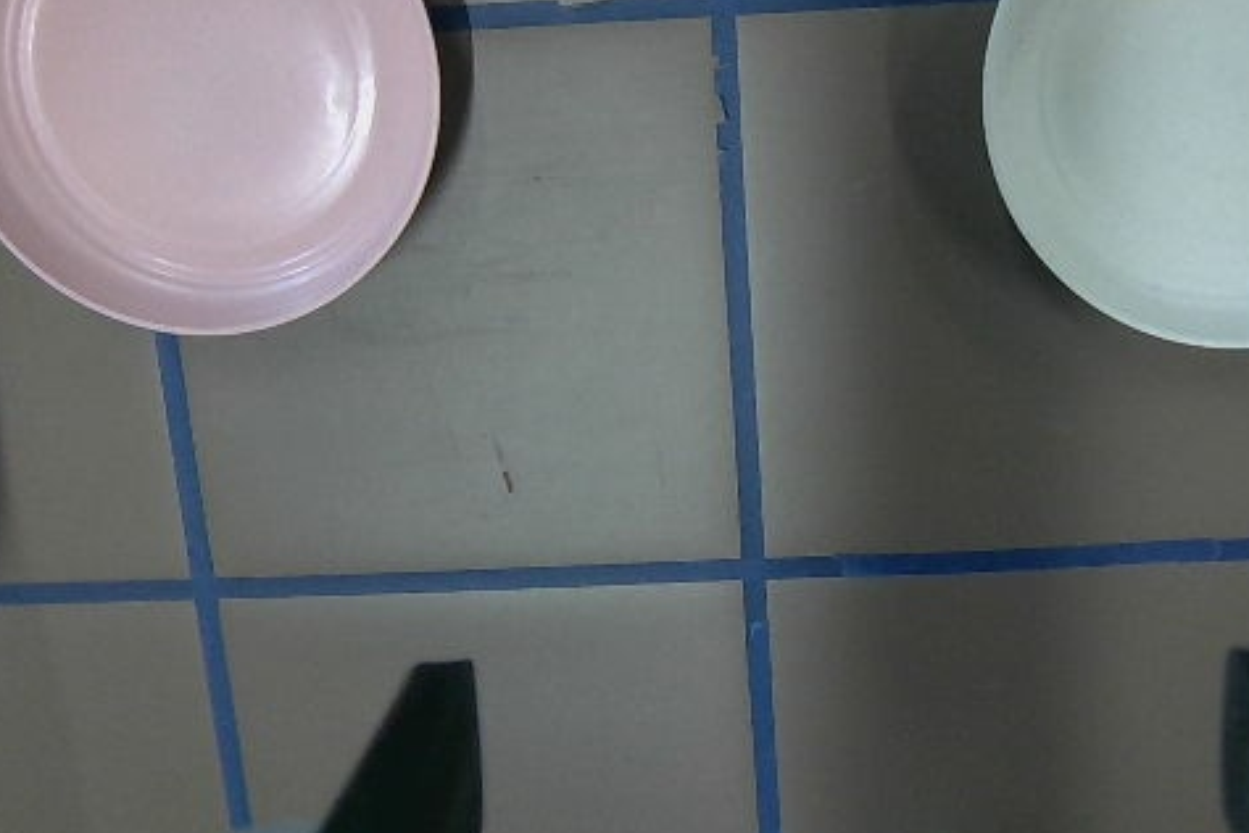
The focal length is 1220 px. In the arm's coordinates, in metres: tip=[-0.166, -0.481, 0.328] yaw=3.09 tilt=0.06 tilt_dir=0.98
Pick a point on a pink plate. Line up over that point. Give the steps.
Pink plate: pixel (180, 54)
Going straight down, the gripper lands at: (808, 252)
Gap right in the picture ≈ -0.247 m
Gap up in the picture ≈ 0.084 m
Picture right, in the arm's axes = (cos(yaw), sin(yaw)) = (cos(3.09), sin(3.09)) = (-0.999, 0.052)
Picture up, in the arm's axes = (-sin(yaw), cos(yaw)) = (-0.052, -0.999)
Move = gap right · picture right + gap up · picture up = -0.247 · (-0.999, 0.052) + 0.084 · (-0.052, -0.999) = (0.242, -0.097) m
New position = tip + move = (-0.166, -0.481) + (0.242, -0.097) = (0.076, -0.578) m
Length of the move = √(0.242² + (-0.097)²) = 0.261 m
Already lined up (within 0.02 m)? 0.261 ≥ 0.02, so no
